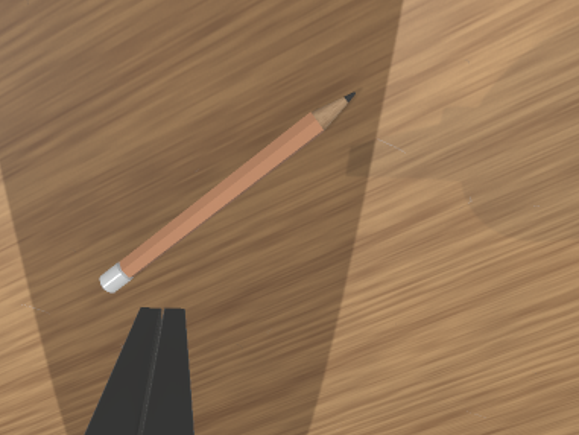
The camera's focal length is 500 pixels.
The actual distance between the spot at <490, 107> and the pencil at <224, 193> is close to ten centimetres.
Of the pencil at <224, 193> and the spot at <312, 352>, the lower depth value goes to the pencil at <224, 193>.
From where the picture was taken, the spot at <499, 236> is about twenty-two centimetres away.
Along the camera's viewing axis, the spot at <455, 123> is twenty centimetres out.
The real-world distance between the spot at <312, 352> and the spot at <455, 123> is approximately eleven centimetres.
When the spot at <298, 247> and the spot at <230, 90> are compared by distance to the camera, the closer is the spot at <230, 90>.
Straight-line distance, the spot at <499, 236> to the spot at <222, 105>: thirteen centimetres.
